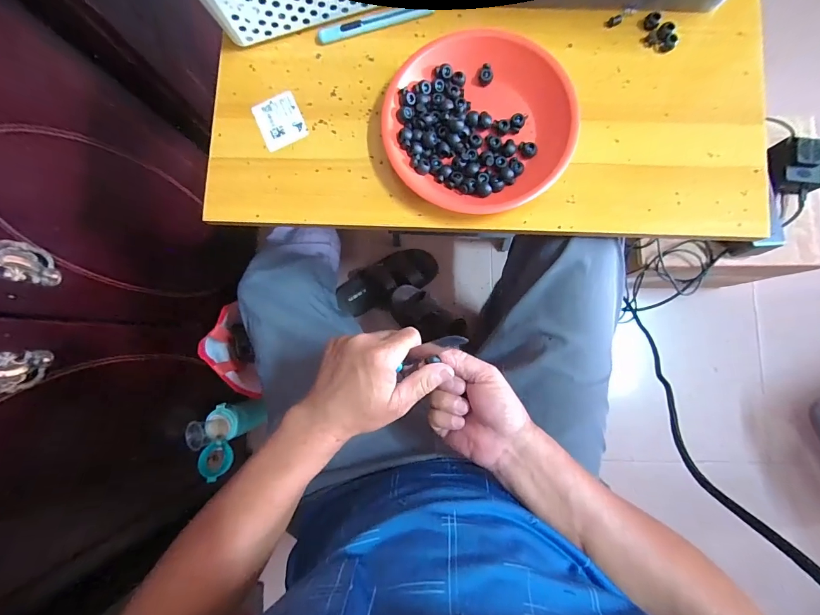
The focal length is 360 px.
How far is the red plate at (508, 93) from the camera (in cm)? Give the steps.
Endpoints: (380, 121), (579, 121)
True size ≈ 21.0 cm
Size in the image = 579 - 380 = 199 px
Distance from the camera = focal length * true size / size in the image = 360 * 21.0 / 199 = 38.0 cm
